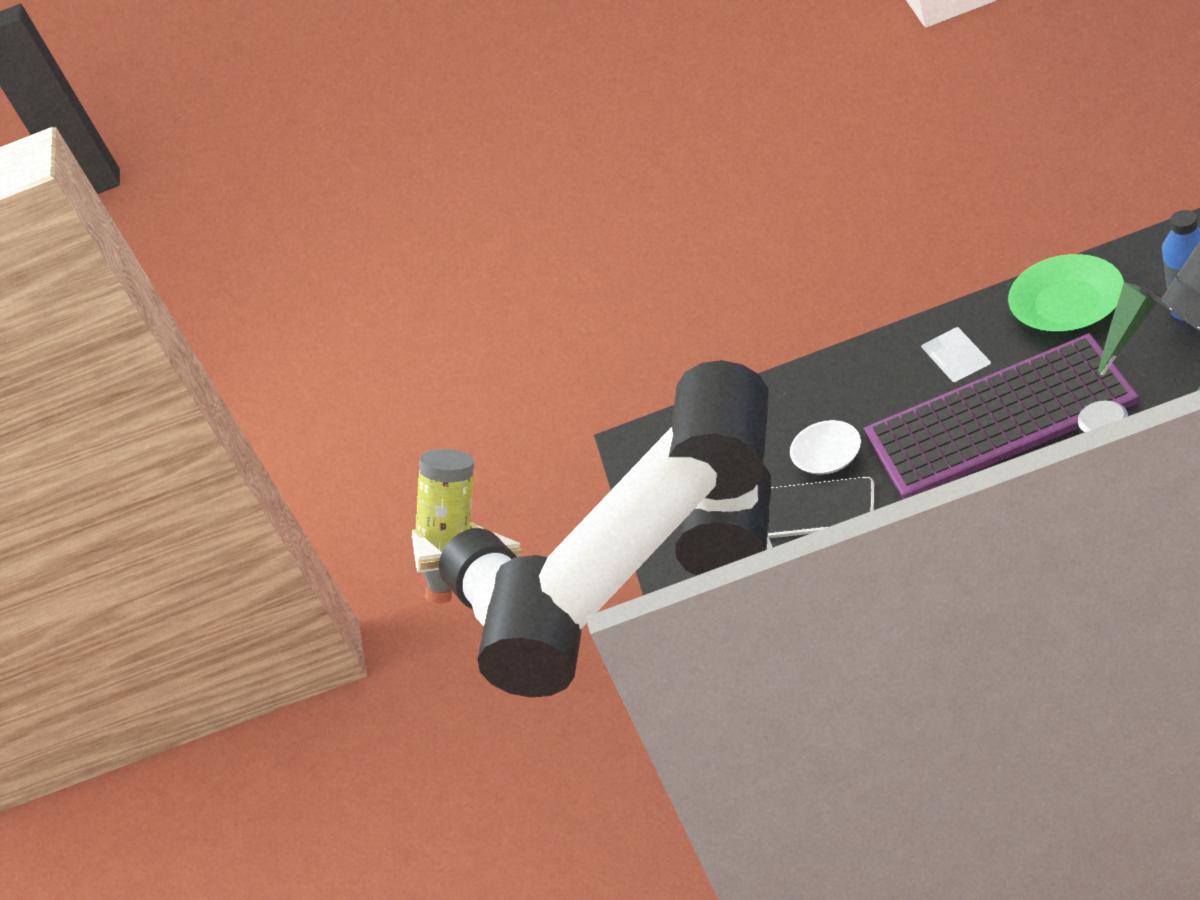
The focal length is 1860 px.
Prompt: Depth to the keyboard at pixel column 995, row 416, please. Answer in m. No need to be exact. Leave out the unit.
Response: 2.2

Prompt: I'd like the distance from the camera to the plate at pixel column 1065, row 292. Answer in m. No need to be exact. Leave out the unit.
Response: 2.4

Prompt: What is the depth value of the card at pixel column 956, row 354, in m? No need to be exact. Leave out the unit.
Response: 2.3

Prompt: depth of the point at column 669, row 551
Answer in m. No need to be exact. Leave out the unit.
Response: 2.3

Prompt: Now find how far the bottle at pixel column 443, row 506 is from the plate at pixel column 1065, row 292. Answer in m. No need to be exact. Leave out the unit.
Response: 0.9

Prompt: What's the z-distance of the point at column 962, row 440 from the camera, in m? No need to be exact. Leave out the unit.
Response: 2.2

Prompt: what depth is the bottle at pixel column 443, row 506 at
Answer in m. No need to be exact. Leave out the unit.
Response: 2.1

